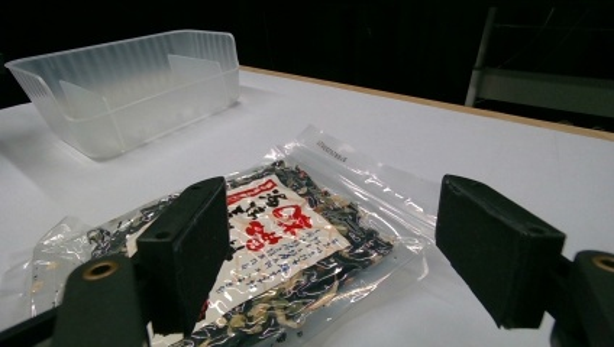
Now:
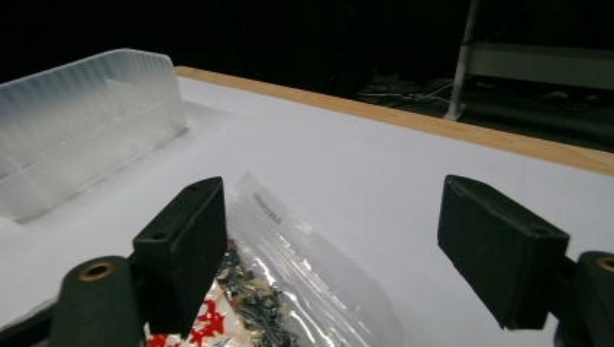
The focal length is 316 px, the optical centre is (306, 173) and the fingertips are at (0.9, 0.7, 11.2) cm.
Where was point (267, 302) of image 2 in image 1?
[348, 207]
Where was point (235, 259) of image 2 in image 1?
[310, 182]
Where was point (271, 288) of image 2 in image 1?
[350, 198]
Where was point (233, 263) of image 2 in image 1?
[310, 184]
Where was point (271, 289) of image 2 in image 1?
[350, 199]
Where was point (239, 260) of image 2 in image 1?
[314, 184]
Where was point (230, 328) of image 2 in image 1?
[318, 224]
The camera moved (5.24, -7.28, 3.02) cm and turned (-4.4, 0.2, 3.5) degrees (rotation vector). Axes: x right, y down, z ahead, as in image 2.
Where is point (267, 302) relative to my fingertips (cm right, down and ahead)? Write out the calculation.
In image 1: (348, 207)
Lens distortion: small
With the camera's turn undone = (348, 207) rotated by (4.4, -0.2, -3.5) degrees = (348, 180)
Parallax in y = 180 − 302 = -122 px
Pixels from centre = 180 − 173 = 7 px
Depth = (focal length × move down − pixels from centre × move ahead) / parallax = (316 × (-7.28) − 7 × 3.02) / (-122) = (-2300.48 − 21.14) / (-122) = -2321.62 / (-122) = 19.0 cm
Right of the camera ≈ -2.4 cm
Down from the camera ≈ 7.9 cm
From the fingertips = (right, down, depth) − fingertips = (-2.4, 7.9, 19.0) − (0.9, 0.7, 11.2) = (-3.3, 7.2, 7.8) cm
Would closing now pinch that exact spot? no
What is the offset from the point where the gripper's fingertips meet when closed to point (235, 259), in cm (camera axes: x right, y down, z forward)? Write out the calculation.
In image 1: (310, 182)
Lens distortion: small
With the camera's turn undone = (310, 182) rotated by (4.4, -0.2, -3.5) degrees = (309, 158)
Parallax in y = 158 − 259 = -101 px
Pixels from centre = 158 − 173 = -15 px
Depth = (focal length × move down − pixels from centre × move ahead) / parallax = (316 × (-7.28) − (-15) × 3.02) / (-101) = (-2300.48 − (-45.3)) / (-101) = -2255.18 / (-101) = 22.3 cm
Right of the camera = (x − centre x) × depth / focal length = (235 − 306) × 22.3 / 316 = -5.0 cm
Down from the camera = (y − centre y) × depth / focal length = (259 − 173) × 22.3 / 316 = 6.1 cm
From the fingertips = (right, down, depth) − fingertips = (-5.0, 6.1, 22.3) − (0.9, 0.7, 11.2) = (-5.9, 5.4, 11.1) cm
Would closing now pinch that exact spot? no
